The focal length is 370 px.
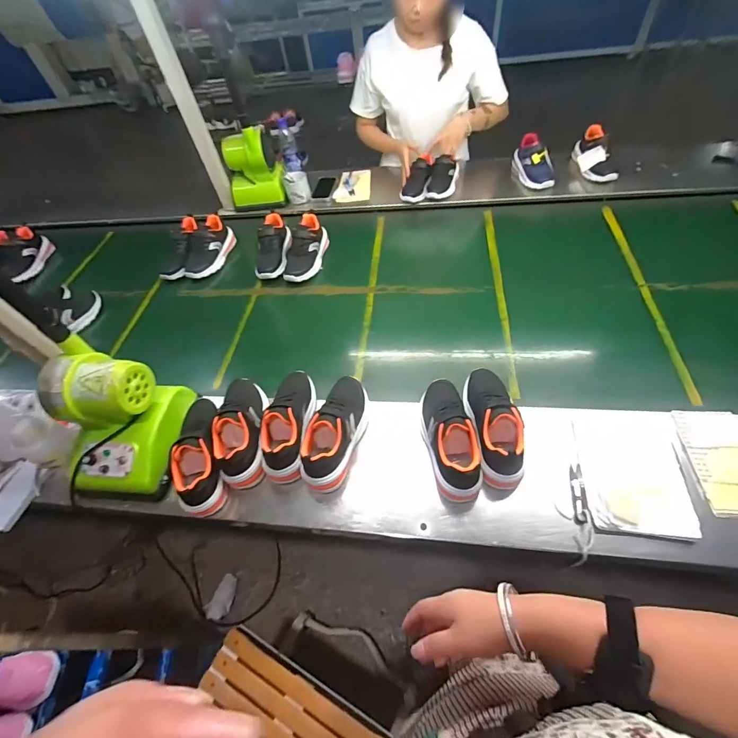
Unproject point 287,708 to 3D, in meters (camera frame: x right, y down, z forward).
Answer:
(-0.154, 0.644, 0.706)

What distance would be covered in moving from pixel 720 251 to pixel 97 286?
2254mm

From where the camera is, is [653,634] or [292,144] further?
[292,144]

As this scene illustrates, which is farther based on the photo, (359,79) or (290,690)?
(359,79)

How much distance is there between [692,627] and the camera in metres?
0.300

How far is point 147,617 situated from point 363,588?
0.755m

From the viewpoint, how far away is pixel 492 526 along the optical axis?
2.111ft

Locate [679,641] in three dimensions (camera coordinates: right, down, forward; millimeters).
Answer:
(253, 223, 304)

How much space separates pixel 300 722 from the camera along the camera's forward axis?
695mm

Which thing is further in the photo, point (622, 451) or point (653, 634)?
point (622, 451)

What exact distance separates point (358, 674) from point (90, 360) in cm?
108.0

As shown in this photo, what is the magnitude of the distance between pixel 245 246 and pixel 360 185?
48.6cm

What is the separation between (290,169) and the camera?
1.357m

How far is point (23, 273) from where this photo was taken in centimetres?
125.6

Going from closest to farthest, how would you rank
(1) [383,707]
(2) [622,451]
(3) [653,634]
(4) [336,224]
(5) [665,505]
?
(3) [653,634], (5) [665,505], (2) [622,451], (1) [383,707], (4) [336,224]

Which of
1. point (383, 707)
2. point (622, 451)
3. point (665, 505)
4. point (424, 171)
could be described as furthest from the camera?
point (424, 171)

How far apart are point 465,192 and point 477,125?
0.418 m

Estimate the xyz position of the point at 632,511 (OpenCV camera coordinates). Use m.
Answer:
(0.437, 0.236, 0.617)

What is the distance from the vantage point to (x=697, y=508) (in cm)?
62.0

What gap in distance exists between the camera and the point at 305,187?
134.8 centimetres

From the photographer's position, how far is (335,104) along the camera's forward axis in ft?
7.283

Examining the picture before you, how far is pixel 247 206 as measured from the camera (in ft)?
4.514
